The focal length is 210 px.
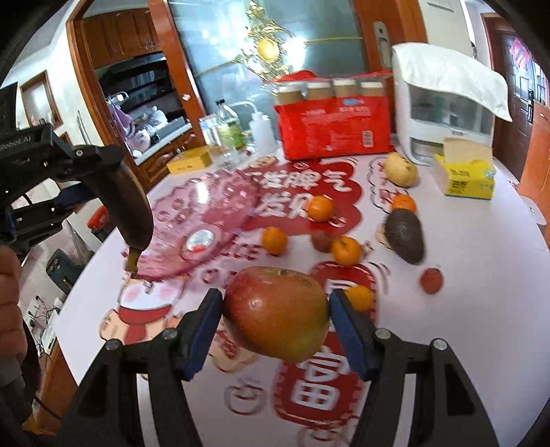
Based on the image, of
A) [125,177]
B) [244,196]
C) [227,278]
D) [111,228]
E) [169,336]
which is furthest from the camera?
[111,228]

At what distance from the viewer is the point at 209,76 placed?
0.574 m

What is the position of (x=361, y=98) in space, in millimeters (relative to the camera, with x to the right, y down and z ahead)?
(194, -315, 374)

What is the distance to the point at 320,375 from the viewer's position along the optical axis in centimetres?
18.2

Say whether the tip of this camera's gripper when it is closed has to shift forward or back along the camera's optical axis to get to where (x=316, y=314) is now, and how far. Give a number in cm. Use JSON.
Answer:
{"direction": "back", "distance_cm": 3.0}

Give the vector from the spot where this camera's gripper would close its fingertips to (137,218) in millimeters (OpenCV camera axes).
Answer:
(-106, -51, 5)

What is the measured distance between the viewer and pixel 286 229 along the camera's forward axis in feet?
1.144

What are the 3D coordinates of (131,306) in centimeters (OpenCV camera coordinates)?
(-26.3, 12.6, 30.2)

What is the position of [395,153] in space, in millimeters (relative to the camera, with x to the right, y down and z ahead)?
(236, -164, 343)

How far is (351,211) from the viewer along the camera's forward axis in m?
0.343

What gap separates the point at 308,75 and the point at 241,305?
1.726 feet

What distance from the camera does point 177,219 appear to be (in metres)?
0.421

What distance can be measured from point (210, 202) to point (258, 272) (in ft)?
1.148

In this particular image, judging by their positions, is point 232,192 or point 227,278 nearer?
point 227,278

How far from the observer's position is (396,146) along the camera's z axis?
0.477 m

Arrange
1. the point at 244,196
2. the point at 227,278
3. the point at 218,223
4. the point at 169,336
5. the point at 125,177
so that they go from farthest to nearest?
the point at 218,223 → the point at 244,196 → the point at 227,278 → the point at 125,177 → the point at 169,336

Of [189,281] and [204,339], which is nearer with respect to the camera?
[204,339]

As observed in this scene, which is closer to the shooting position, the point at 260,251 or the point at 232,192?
the point at 260,251

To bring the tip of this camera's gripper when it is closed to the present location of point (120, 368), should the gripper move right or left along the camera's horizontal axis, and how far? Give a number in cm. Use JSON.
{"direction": "left", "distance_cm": 5.7}

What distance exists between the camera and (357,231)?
0.308m

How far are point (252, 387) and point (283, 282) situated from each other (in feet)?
0.539

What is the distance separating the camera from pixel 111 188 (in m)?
0.114

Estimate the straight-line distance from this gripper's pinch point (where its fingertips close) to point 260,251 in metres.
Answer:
0.200

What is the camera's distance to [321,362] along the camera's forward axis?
0.628ft

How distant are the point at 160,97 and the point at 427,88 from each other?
8.066ft

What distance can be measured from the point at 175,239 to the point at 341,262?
322mm

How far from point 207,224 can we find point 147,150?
1.350 meters
